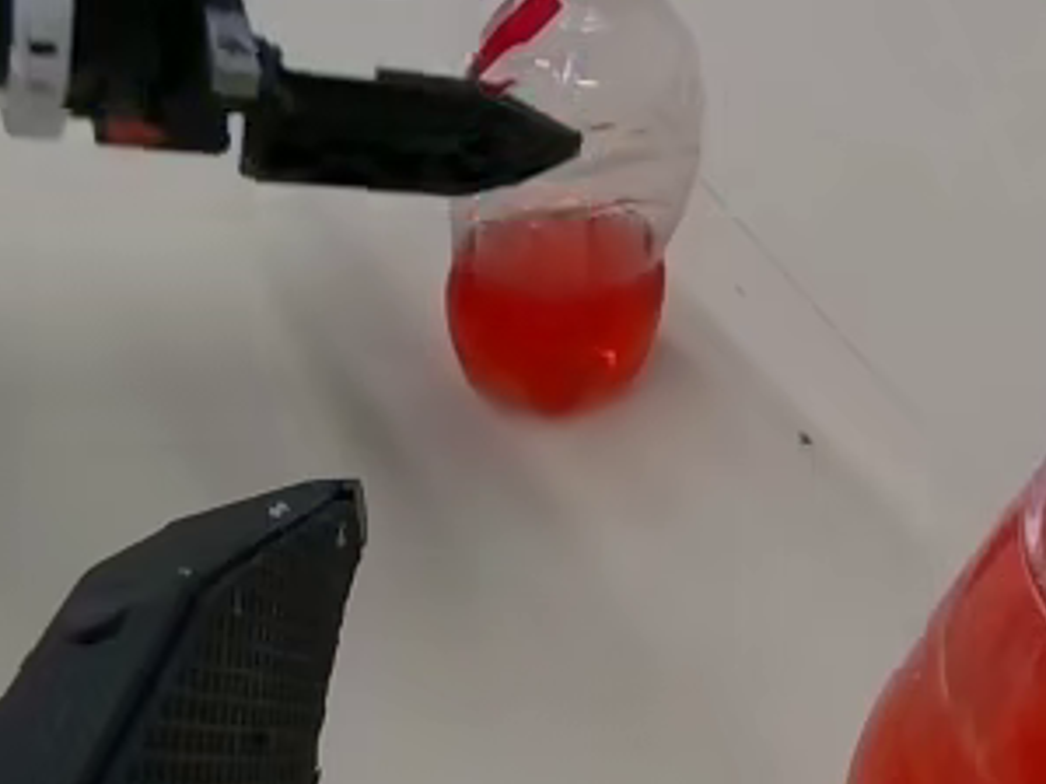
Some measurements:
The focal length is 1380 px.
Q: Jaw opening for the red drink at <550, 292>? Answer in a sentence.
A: That'd be about 5.8 centimeters.
